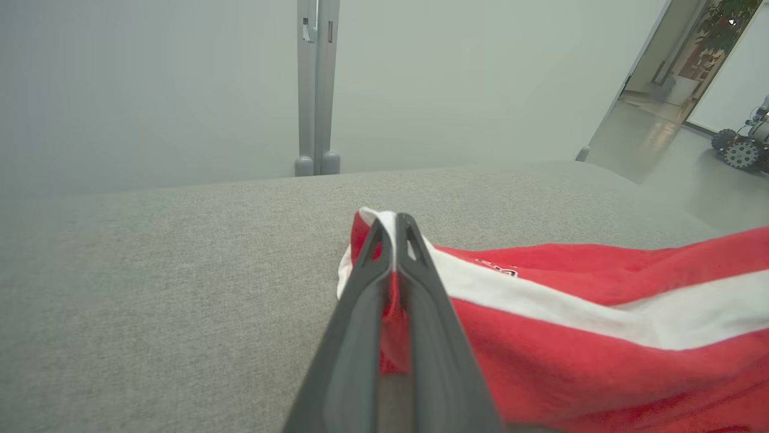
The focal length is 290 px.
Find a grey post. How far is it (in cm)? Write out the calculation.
Position in the image: (318, 91)
Edge pixels: (298, 88), (334, 88)
Size in the image = 334 - 298 = 36 px
Real size ≈ 7.0 cm
Distance = focal length · real size / size in the image = 290 · 7.0 / 36 = 56.4 cm
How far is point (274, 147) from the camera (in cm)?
60.4
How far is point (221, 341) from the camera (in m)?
0.166
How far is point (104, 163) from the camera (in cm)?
48.9
